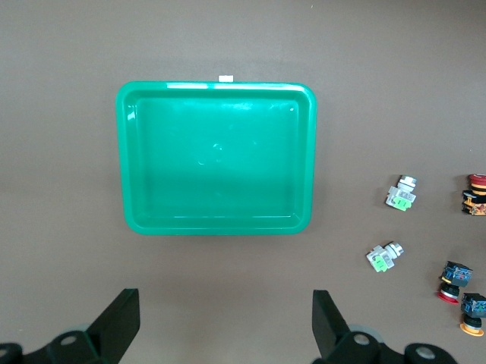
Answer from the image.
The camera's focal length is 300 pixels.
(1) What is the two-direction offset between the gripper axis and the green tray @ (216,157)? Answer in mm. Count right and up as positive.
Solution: -42, 80
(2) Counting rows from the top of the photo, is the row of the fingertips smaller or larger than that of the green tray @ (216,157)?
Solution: larger
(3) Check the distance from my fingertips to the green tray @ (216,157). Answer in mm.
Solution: 387
